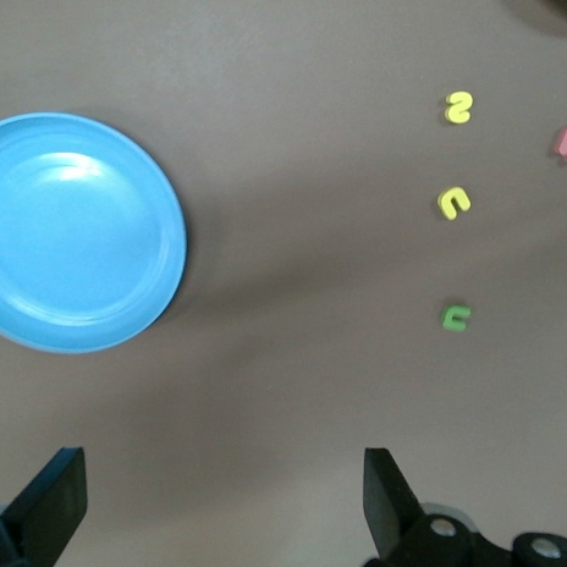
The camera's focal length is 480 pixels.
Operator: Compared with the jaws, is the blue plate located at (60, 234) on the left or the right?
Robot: left
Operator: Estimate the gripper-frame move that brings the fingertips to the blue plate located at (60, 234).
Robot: 6.0 in left, 3.1 in up, 9.4 in forward
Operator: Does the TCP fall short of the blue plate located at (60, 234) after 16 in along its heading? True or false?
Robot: false
